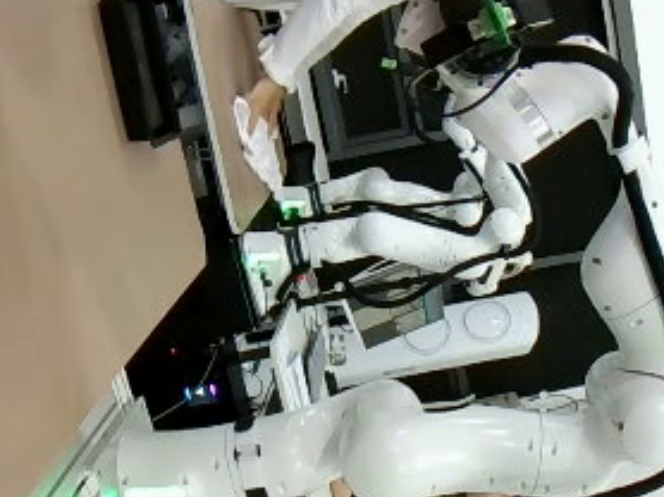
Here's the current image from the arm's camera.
Give me the direct distance from the spot at <75, 120> to the spot at <237, 469>. Report lengths in mm. Roughly is fine. -> 486 mm.
Compute the depth of the spot at <223, 440> in camera coordinates. Report lengths in mm. Roughly is fine. -> 1060 mm.
Is the spot at <75, 120> more in the foreground than the spot at <237, 469>? -> Yes.
How far does the spot at <385, 218> lie from the point of view of this shot (mm)? Roughly is fine. -> 2186 mm.
How far off is the spot at <581, 335> from whoever took this picture (mm)? Roughly is fine. -> 5192 mm.
